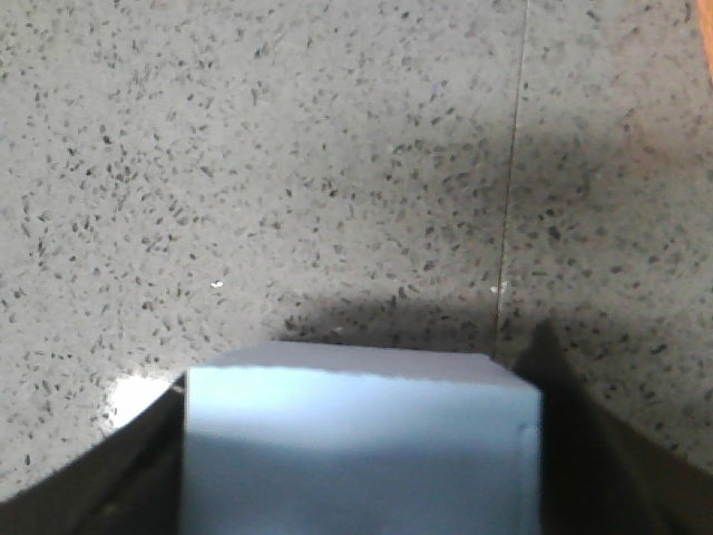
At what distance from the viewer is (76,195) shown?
0.163 m

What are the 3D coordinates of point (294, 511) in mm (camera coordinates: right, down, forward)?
(-10, 43, 92)

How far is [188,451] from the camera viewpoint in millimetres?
96

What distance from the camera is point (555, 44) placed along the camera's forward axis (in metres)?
0.156

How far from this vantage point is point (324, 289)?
0.505 ft

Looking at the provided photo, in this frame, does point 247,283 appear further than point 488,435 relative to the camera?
Yes

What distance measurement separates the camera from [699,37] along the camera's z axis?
0.152 metres

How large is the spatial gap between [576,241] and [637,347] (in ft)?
0.104

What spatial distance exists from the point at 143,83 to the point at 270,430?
0.119 metres

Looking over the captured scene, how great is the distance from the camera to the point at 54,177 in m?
0.164

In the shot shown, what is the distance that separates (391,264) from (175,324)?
0.208 ft

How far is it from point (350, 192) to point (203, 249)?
0.045m

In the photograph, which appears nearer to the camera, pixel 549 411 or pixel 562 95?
pixel 549 411

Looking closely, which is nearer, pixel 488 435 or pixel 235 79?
pixel 488 435

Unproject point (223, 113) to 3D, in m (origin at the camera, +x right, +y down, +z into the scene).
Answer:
(-0.038, -0.042, 0.162)

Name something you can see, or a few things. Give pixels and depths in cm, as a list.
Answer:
- block (357, 446): 9.2 cm

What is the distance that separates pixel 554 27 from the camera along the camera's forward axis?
0.513 feet

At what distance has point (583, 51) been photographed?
155 millimetres
